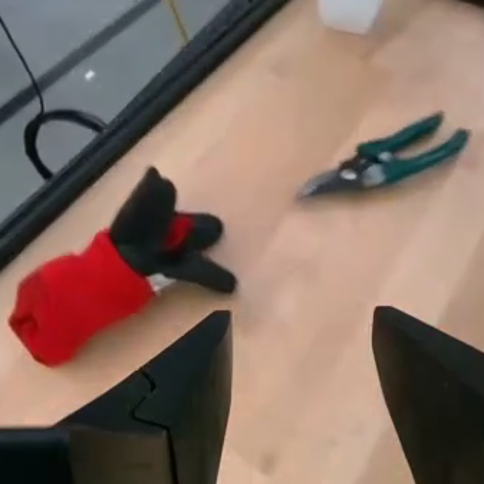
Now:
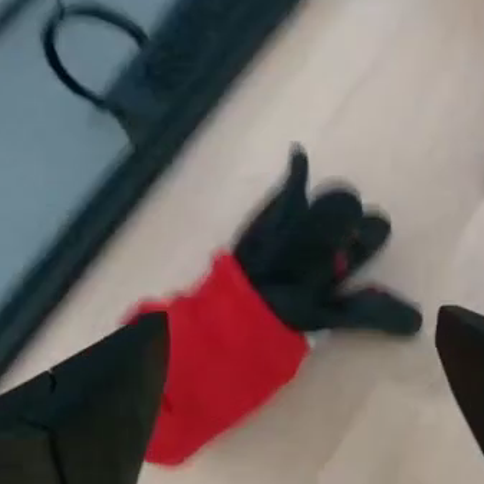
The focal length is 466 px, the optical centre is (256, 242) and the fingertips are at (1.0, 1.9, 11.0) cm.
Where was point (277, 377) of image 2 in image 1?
[125, 306]
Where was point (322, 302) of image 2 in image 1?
[159, 259]
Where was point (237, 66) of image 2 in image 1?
[139, 133]
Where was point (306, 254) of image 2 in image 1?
[148, 227]
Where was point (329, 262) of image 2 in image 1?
[165, 232]
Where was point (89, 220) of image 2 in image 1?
[15, 225]
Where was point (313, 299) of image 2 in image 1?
[152, 256]
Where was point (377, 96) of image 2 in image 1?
[228, 152]
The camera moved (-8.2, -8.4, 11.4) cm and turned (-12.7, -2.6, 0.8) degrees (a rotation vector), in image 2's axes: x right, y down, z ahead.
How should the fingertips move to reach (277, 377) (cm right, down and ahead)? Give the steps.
In image 1: (125, 306)
Lens distortion: small
Without the rotation = (125, 306) rotated by (12.7, 2.6, -0.8) degrees = (149, 204)
Disparity in y = 204 - 377 = -173 px
Pixels from centre = 204 - 242 = -38 px
Depth = (focal length * move down - pixels from centre * move ahead) / disparity = (466 * (-8.4) - (-38) * 11.4) / (-173) = (-3914.4 - (-433.2)) / (-173) = -3481.2 / (-173) = 20.1 cm
Right of the camera = (x - centre x) * depth / focal length = (277 - 256) * 20.1 / 466 = 0.9 cm
Down from the camera = (y - centre y) * depth / focal length = (377 - 242) * 20.1 / 466 = 5.8 cm
From the fingertips = (right, down, depth) - fingertips = (0.9, 5.8, 20.1) - (1.0, 1.9, 11.0) = (-0.1, 3.9, 9.1) cm
Is that point where the fingertips would close? no
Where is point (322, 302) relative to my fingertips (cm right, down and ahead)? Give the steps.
In image 1: (159, 259)
Lens distortion: small
Without the rotation = (159, 259) rotated by (12.7, 2.6, -0.8) degrees = (179, 156)
Disparity in y = 156 - 302 = -146 px
Pixels from centre = 156 - 242 = -86 px
Depth = (focal length * move down - pixels from centre * move ahead) / disparity = (466 * (-8.4) - (-86) * 11.4) / (-146) = (-3914.4 - (-980.4)) / (-146) = -2934 / (-146) = 20.1 cm
Right of the camera = (x - centre x) * depth / focal length = (322 - 256) * 20.1 / 466 = 2.8 cm
Down from the camera = (y - centre y) * depth / focal length = (302 - 242) * 20.1 / 466 = 2.6 cm
From the fingertips = (right, down, depth) - fingertips = (2.8, 2.6, 20.1) - (1.0, 1.9, 11.0) = (1.8, 0.7, 9.1) cm
Is that point where the fingertips would close? no
